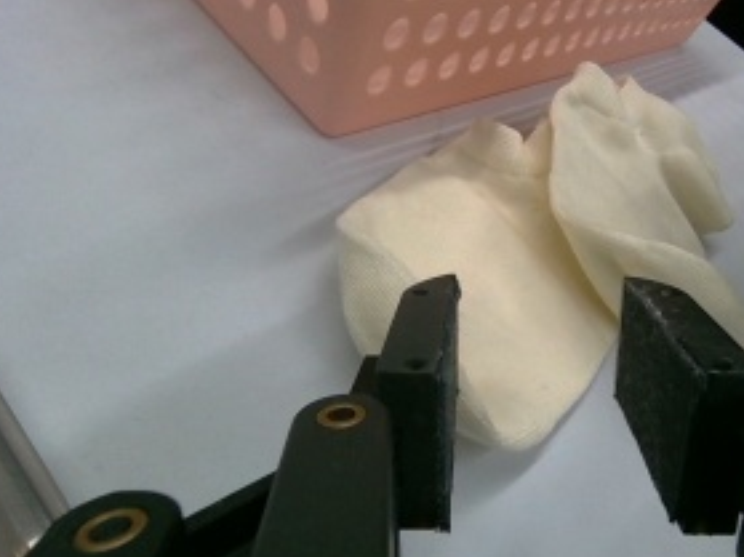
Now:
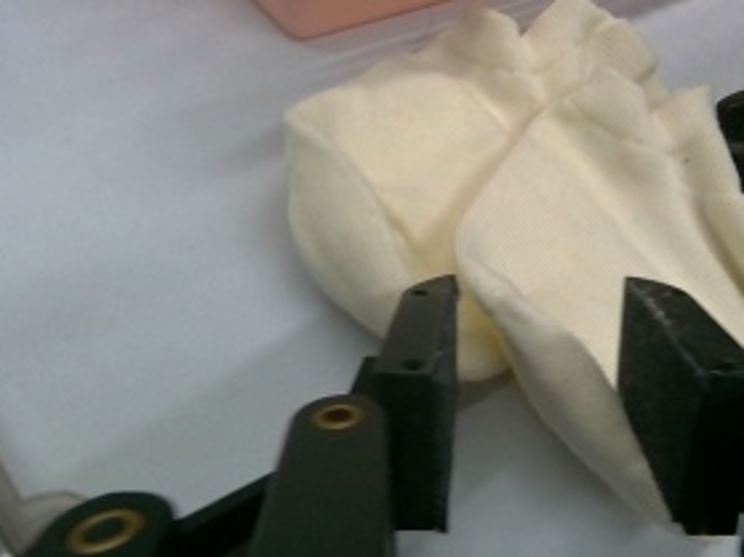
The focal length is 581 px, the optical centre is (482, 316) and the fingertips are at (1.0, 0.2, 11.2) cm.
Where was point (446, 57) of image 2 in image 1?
[459, 161]
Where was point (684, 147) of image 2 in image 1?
[658, 236]
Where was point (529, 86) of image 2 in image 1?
[532, 189]
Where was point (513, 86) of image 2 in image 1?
[519, 189]
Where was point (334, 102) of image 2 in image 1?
[372, 208]
